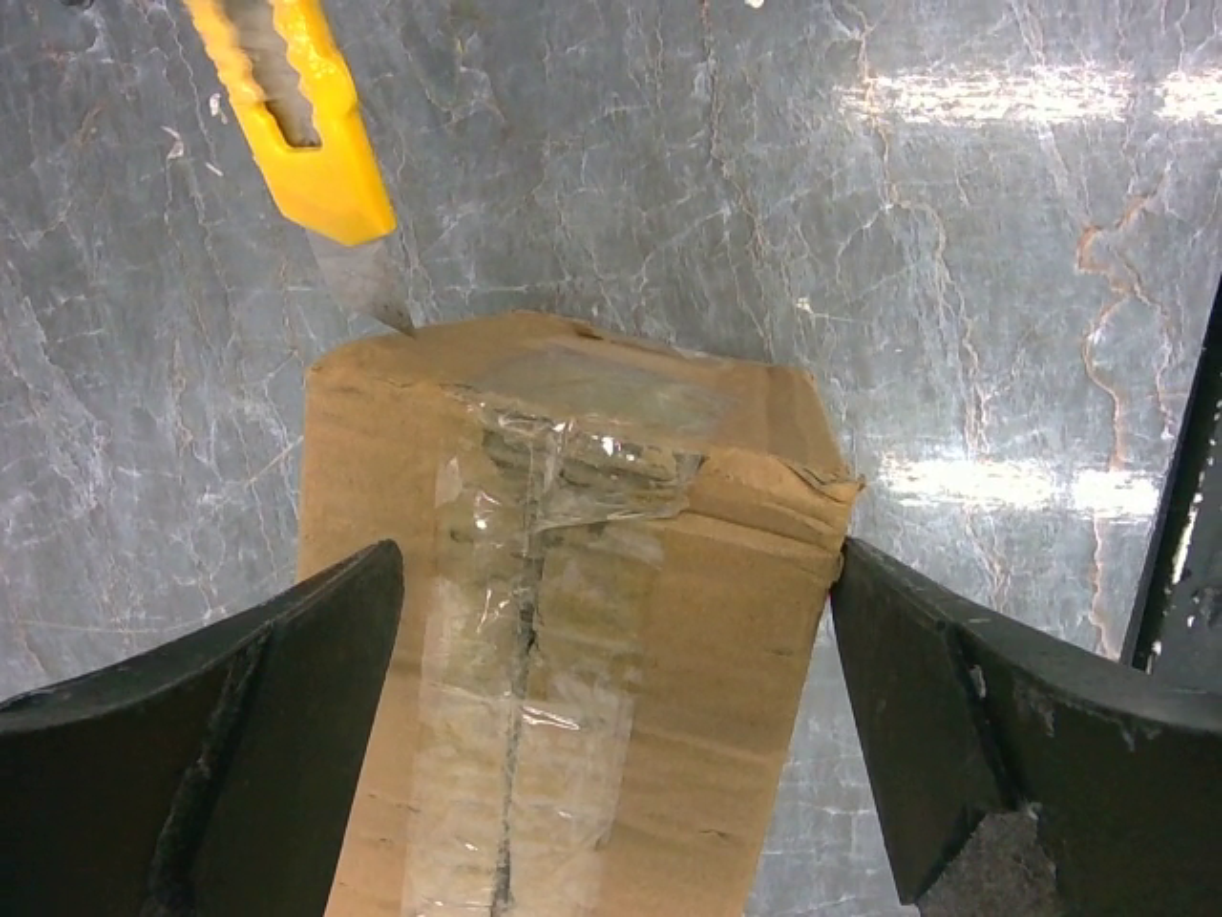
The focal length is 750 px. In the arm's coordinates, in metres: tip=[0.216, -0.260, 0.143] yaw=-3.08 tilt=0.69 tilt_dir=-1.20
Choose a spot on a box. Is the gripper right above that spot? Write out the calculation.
Box: at (613, 511)
Going straight down, the gripper lands at: (627, 537)
Offset right in the picture ≈ -0.004 m
Offset up in the picture ≈ 0.005 m
Picture right, in the arm's axes = (cos(yaw), sin(yaw)) = (cos(-3.08), sin(-3.08)) = (-0.998, -0.062)
Picture up, in the arm's axes = (-sin(yaw), cos(yaw)) = (0.062, -0.998)
Move = offset right * picture right + offset up * picture up = -0.004 * (-0.998, -0.062) + 0.005 * (0.062, -0.998) = (0.004, -0.005) m
Goal = tip + move = (0.216, -0.260) + (0.004, -0.005) = (0.220, -0.265) m
Length of the move = sqrt(0.004^2 + (-0.005)^2) = 0.006 m
Lined up (within 0.02 m)? 0.006 < 0.02, so yes
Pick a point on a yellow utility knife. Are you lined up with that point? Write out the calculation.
Yellow utility knife: at (281, 67)
Going straight down, the gripper lands at: (627, 537)
Offset right in the picture ≈ -0.051 m
Offset up in the picture ≈ 0.087 m
Picture right, in the arm's axes = (cos(yaw), sin(yaw)) = (cos(-3.08), sin(-3.08)) = (-0.998, -0.062)
Picture up, in the arm's axes = (-sin(yaw), cos(yaw)) = (0.062, -0.998)
Move = offset right * picture right + offset up * picture up = -0.051 * (-0.998, -0.062) + 0.087 * (0.062, -0.998) = (0.056, -0.084) m
Goal = tip + move = (0.216, -0.260) + (0.056, -0.084) = (0.272, -0.344) m
Length of the move = sqrt(0.056^2 + (-0.084)^2) = 0.101 m
Lined up (within 0.02 m)? 0.101 >= 0.02, so no
